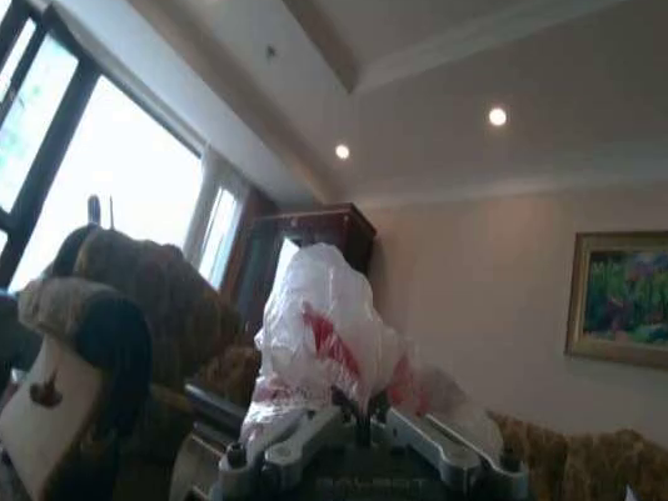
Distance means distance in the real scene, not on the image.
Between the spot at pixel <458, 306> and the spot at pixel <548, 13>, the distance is 62.4in.
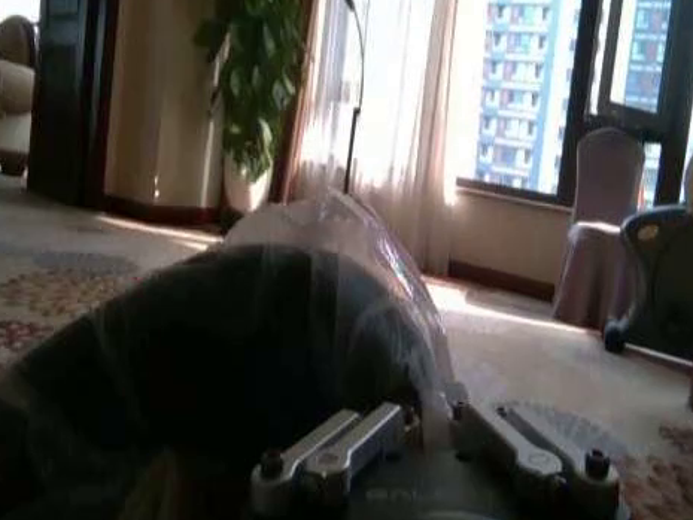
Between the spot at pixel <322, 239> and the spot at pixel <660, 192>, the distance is 129.1in.
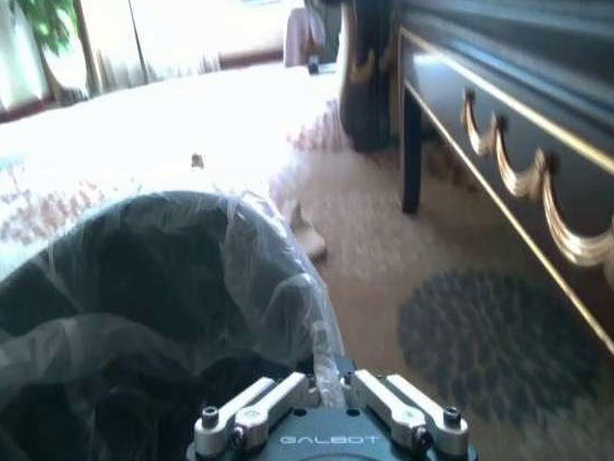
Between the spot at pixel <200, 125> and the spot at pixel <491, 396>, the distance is 79.0in.
